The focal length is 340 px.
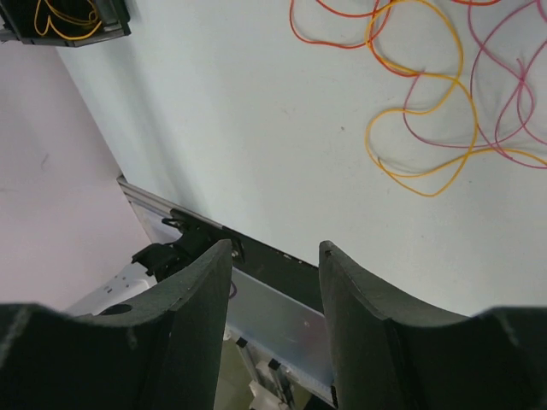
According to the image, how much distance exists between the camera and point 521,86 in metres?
0.225

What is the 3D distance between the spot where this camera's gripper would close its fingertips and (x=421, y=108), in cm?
20.0

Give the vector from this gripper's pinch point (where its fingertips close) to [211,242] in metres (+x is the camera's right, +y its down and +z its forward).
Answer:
(-0.129, 0.053, 0.511)

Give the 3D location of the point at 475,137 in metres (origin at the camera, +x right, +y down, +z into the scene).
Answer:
(0.158, -0.056, 0.263)

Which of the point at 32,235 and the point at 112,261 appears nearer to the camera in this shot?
the point at 32,235

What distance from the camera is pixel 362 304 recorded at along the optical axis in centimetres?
7.8

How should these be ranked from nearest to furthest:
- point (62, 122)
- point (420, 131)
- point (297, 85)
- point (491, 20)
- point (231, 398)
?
point (491, 20) < point (420, 131) < point (297, 85) < point (62, 122) < point (231, 398)

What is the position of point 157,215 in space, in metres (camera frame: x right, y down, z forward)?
(-0.285, 0.021, 0.796)

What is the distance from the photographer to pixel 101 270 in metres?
0.866

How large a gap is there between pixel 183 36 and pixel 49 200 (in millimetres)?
535

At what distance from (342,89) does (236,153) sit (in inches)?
7.84

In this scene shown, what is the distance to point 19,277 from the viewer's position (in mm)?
713

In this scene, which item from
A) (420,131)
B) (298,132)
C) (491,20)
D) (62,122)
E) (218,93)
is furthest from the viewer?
(62,122)

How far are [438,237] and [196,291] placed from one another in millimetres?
319

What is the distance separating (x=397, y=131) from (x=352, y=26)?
0.318ft

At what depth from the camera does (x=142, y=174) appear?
71.3 cm

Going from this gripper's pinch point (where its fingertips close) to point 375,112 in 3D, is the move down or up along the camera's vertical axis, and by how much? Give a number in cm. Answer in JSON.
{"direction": "up", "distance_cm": 10.3}

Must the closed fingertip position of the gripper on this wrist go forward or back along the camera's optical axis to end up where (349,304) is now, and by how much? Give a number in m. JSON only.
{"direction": "back", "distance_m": 0.063}

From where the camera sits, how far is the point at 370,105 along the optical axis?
301 millimetres

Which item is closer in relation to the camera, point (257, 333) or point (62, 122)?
point (62, 122)

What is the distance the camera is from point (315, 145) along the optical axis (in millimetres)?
369

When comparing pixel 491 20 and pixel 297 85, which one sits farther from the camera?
pixel 297 85

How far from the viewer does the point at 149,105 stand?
525 millimetres

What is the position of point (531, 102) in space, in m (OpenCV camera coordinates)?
(0.175, -0.072, 0.228)

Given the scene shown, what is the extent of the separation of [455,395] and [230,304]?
87.6 cm

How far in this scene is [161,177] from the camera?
2.169ft

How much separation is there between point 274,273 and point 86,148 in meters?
0.510
